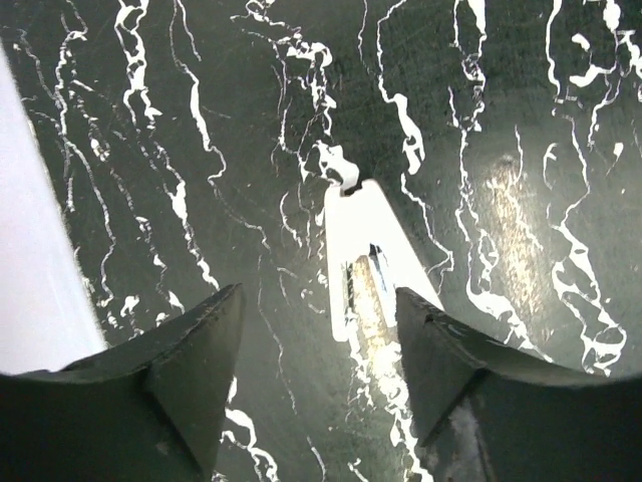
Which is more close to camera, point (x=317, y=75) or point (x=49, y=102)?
point (x=317, y=75)
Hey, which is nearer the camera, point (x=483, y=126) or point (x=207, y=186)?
point (x=483, y=126)
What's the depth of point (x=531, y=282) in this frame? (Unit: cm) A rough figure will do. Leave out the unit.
26
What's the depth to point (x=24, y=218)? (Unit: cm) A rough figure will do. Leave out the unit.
33
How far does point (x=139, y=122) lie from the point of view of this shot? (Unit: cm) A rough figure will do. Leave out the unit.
30
